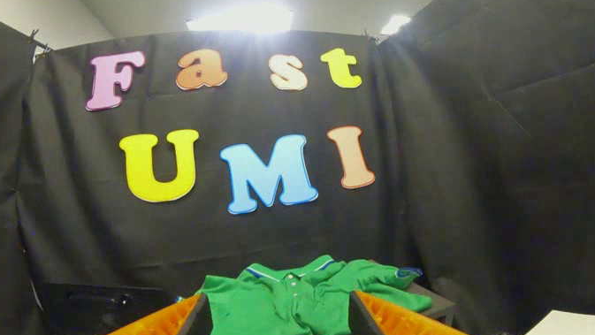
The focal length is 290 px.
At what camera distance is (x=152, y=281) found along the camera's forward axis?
89.7 cm

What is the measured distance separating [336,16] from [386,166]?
2555 millimetres

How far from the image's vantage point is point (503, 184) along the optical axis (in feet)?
2.789

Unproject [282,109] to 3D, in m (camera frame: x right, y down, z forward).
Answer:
(-0.063, -0.288, 1.223)

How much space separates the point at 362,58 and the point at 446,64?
1.611 ft

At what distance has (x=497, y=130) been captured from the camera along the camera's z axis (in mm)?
878

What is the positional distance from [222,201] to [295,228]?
308 millimetres

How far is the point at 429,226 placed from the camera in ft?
3.557

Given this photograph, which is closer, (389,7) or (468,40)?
(468,40)

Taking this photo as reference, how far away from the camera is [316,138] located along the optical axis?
121.3 centimetres

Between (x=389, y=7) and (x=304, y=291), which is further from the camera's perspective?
(x=389, y=7)

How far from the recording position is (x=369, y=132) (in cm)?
128.2

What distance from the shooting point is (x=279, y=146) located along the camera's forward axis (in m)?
1.167

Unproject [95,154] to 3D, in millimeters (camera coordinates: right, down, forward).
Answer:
(-792, -67, 938)

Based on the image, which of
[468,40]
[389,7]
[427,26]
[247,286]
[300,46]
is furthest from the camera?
[389,7]

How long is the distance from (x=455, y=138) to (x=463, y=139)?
0.130 ft

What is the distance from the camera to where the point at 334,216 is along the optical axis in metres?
1.133

